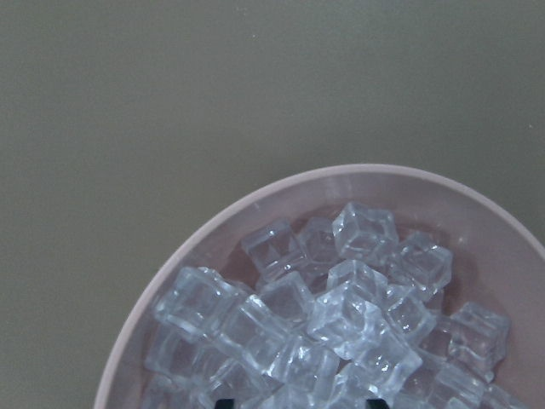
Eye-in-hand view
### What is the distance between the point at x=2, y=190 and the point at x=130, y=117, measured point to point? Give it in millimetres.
78 millimetres

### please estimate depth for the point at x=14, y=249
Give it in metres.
0.210 metres

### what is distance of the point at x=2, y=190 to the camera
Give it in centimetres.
21.2 centimetres

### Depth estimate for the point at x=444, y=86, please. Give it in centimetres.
27.7 centimetres

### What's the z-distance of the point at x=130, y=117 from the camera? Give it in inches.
9.1 inches

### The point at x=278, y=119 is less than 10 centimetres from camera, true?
no

